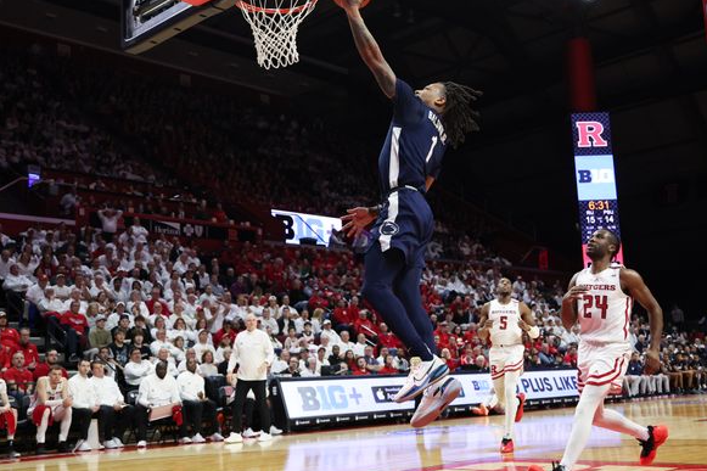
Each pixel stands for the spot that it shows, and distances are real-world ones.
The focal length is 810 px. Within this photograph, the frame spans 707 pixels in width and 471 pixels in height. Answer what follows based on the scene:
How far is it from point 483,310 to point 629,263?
85.9 feet

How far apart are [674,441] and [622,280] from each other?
414 cm

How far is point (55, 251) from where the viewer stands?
15.9 m

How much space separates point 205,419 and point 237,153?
601 inches

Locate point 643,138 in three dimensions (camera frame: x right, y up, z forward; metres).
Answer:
(11.25, 3.78, 30.84)

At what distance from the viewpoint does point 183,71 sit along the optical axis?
28809mm

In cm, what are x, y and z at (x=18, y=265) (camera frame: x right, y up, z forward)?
(-604, -55, 1484)

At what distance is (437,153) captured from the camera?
188 inches

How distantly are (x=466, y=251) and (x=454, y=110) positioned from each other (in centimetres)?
2328

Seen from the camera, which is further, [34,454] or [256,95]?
[256,95]

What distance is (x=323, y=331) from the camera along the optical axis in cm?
1595

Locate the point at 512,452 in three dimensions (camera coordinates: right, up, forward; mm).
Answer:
(1669, -2265, 8399)

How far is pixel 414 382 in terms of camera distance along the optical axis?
15.0 ft

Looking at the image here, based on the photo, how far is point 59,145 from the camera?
71.1 feet

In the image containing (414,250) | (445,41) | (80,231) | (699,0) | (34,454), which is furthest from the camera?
(445,41)

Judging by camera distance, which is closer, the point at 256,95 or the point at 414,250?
the point at 414,250

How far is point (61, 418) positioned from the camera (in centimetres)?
1159

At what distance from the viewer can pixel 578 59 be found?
2452 cm

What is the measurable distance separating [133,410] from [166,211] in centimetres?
888

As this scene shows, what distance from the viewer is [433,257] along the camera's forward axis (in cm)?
2621

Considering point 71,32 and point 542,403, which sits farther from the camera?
point 71,32

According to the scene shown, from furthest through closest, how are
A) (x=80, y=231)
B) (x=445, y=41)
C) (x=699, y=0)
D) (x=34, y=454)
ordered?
(x=445, y=41) > (x=699, y=0) > (x=80, y=231) > (x=34, y=454)

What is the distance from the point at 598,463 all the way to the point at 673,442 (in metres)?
2.00
